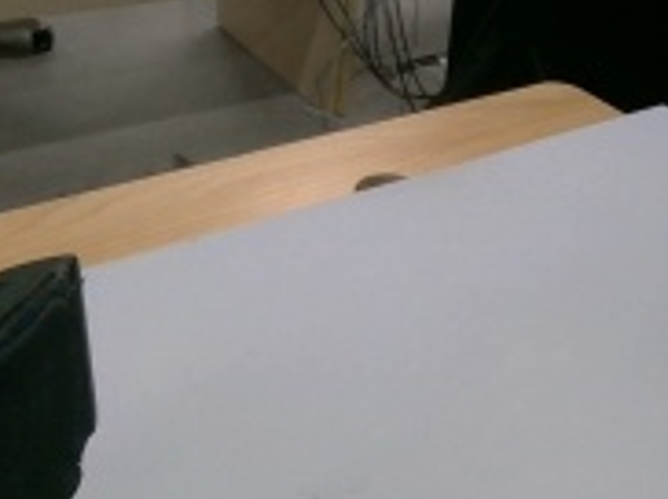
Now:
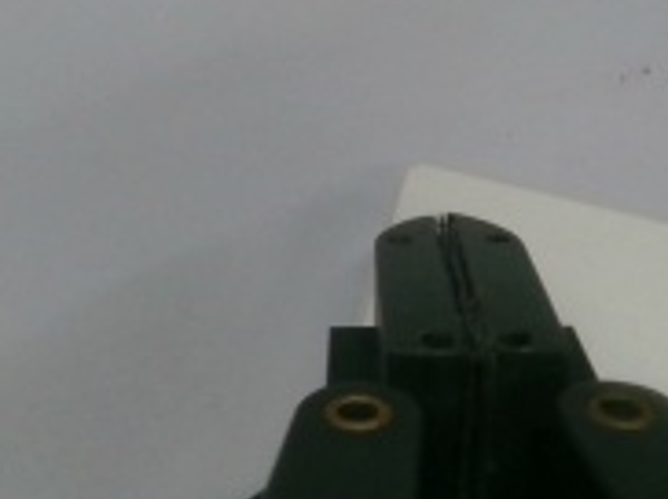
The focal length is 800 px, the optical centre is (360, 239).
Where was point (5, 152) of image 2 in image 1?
out of view
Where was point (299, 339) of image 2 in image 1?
out of view
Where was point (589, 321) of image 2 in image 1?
out of view
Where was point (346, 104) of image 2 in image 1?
out of view
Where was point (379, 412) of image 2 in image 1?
on the gripper
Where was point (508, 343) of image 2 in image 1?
on the gripper
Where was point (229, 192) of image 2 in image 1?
out of view
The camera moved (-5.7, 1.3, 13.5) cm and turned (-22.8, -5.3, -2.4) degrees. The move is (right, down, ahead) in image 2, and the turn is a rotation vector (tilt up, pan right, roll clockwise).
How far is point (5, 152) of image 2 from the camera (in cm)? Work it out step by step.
Same point in image 1: out of view, so can't triangulate
Depth by eye ≈ 16.8 cm
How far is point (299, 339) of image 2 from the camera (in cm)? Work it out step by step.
Same point in image 1: out of view, so can't triangulate
Depth by eye ≈ 15.0 cm
